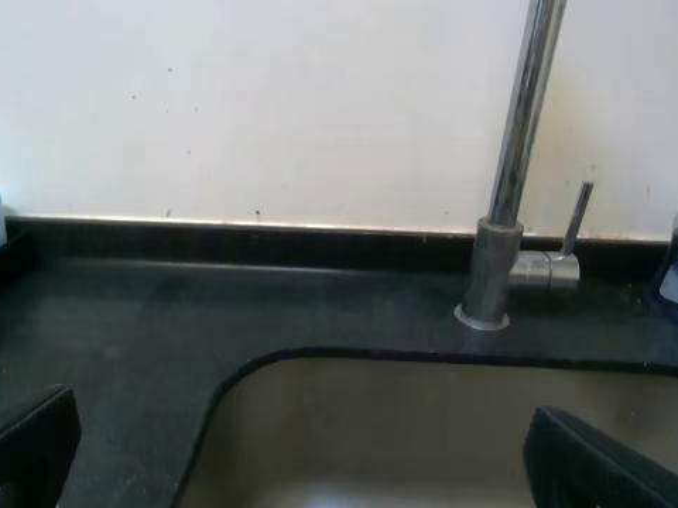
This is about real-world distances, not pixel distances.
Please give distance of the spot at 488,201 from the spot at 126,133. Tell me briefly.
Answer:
About 38.6 cm.
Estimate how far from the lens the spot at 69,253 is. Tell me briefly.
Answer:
Somewhere near 50.8 cm.
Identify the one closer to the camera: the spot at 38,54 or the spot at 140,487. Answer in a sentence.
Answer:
The spot at 140,487 is closest.
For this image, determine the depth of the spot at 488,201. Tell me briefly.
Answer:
50.2 cm.
